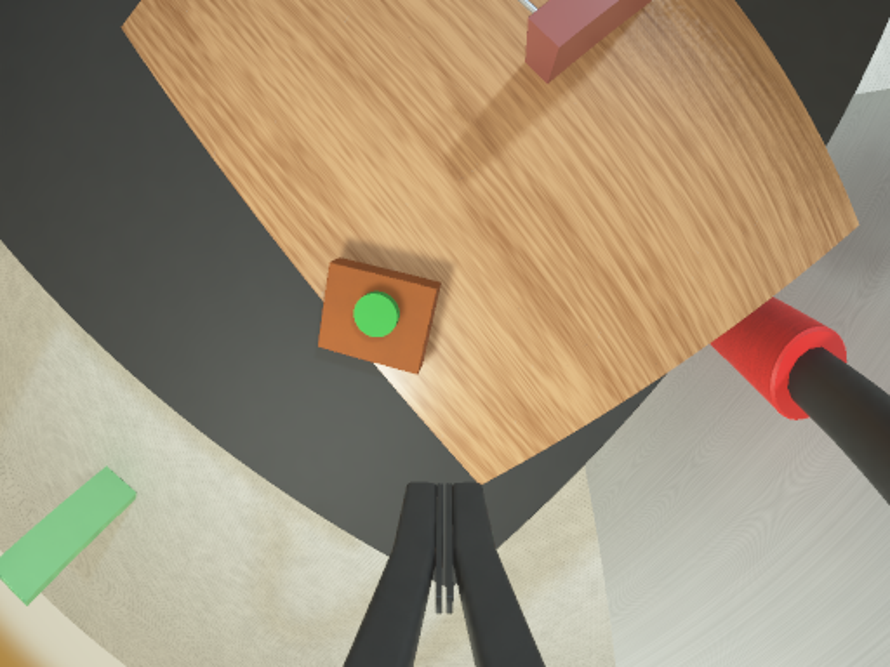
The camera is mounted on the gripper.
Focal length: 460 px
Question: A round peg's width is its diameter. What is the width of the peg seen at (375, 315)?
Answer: 34 millimetres

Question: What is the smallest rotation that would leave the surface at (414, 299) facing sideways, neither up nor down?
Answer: 90 deg

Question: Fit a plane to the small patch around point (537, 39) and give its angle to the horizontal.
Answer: 89 deg

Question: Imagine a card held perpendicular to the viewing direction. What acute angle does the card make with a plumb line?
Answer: 69 deg

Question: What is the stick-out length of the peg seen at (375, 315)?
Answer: 8 millimetres

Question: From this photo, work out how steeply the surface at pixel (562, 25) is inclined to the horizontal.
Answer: 0 deg

